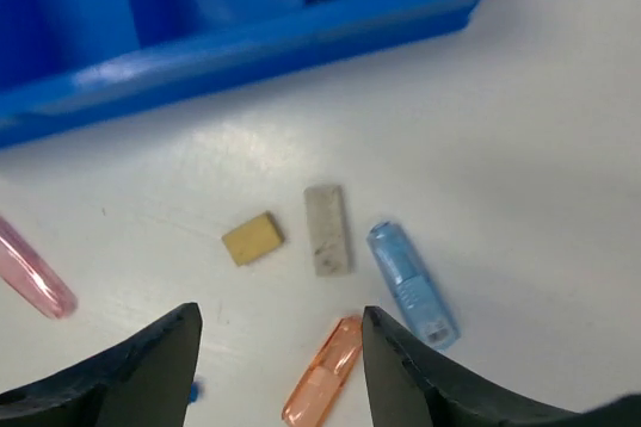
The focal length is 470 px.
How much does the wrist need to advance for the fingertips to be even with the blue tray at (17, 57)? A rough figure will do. around 0.17 m
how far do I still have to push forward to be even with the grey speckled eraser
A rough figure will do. around 0.13 m
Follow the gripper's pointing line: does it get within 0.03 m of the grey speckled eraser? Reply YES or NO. NO
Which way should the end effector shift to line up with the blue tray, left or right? left
